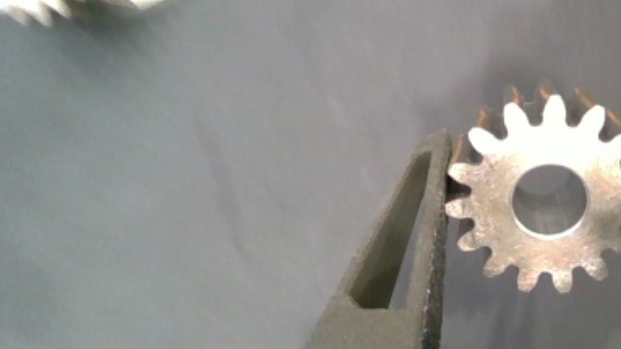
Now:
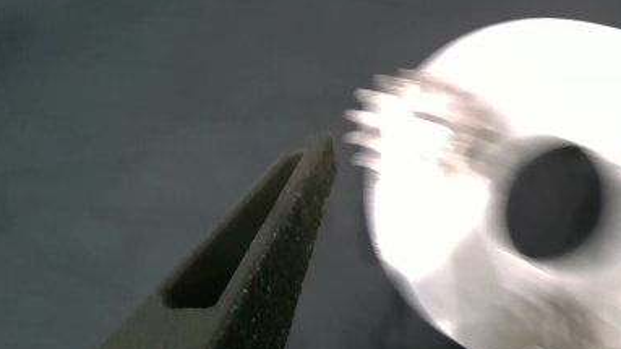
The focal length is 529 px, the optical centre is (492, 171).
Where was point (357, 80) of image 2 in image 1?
out of view
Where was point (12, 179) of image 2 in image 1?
out of view
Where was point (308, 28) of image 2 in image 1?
out of view
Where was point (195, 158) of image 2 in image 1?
out of view
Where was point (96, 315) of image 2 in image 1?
out of view
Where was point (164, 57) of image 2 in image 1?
out of view
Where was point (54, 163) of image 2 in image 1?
out of view
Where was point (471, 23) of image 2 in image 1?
out of view
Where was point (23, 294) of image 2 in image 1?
out of view
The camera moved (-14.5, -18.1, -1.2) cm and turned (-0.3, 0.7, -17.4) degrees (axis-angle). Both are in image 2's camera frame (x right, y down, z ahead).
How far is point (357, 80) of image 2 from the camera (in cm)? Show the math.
In image 1: out of view, so can't triangulate
Depth by eye ≈ 21.1 cm
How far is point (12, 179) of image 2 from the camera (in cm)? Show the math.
In image 1: out of view, so can't triangulate
Depth by eye ≈ 22.7 cm
